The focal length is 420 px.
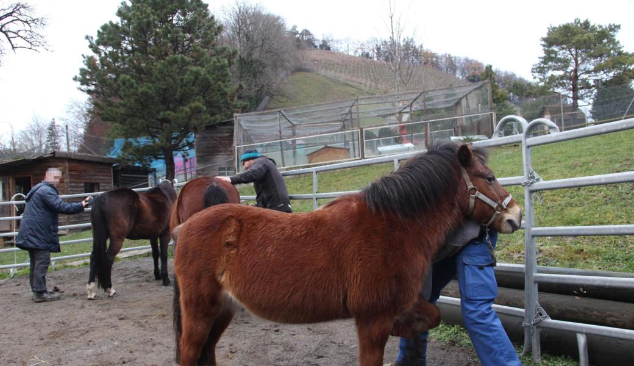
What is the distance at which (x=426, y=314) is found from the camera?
9.29 feet

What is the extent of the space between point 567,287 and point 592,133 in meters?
1.22

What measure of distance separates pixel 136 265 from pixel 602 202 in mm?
8713

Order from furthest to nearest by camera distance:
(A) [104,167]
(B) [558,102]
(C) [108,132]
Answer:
(C) [108,132] > (A) [104,167] > (B) [558,102]

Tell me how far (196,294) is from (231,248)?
1.30ft

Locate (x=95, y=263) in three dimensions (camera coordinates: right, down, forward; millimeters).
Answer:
(-3429, 1240, 6453)

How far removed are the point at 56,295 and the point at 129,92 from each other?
16.9m

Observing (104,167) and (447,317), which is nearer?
(447,317)

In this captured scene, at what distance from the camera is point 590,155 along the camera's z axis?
8125 millimetres

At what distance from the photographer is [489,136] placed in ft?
48.8

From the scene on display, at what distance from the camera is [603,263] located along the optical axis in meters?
4.19

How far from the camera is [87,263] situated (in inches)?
387

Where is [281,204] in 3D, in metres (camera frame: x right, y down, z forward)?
(-0.42, 0.25, 4.95)

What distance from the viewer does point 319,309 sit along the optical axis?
256 cm

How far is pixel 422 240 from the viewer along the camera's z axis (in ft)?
8.43

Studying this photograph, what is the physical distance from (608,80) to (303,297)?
32.1m

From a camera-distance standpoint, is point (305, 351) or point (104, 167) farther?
point (104, 167)

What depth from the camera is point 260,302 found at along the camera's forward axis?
103 inches

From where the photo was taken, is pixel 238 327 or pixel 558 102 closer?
pixel 238 327

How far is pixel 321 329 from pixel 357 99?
12.8 metres

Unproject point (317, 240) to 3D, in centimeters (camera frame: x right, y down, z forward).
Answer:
(0, 36, 260)

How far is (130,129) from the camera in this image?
22203 millimetres

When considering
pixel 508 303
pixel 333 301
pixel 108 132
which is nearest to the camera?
pixel 333 301
